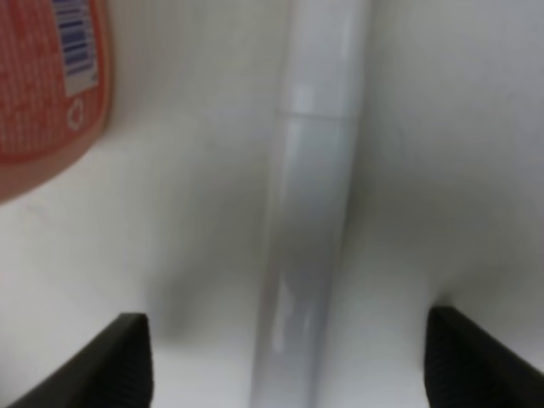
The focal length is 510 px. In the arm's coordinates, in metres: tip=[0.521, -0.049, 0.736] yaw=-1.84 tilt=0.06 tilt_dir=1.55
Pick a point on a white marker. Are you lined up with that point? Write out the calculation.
White marker: pixel (314, 212)
Going straight down, the gripper lands at: (292, 314)
Offset right in the image ≈ 0.005 m
Offset up in the image ≈ 0.027 m
Image right, in the arm's axes = (cos(yaw), sin(yaw)) = (cos(-1.84), sin(-1.84)) = (-0.266, -0.964)
Image up, in the arm's axes = (-sin(yaw), cos(yaw)) = (0.964, -0.266)
Move = offset right · image right + offset up · image up = 0.005 · (-0.266, -0.964) + 0.027 · (0.964, -0.266) = (0.025, -0.012) m
Goal = tip + move = (0.521, -0.049) + (0.025, -0.012) = (0.546, -0.061) m
Length of the move = √(0.025² + (-0.012)²) = 0.028 m
Lined up (within 0.02 m)? 0.028 ≥ 0.02, so no
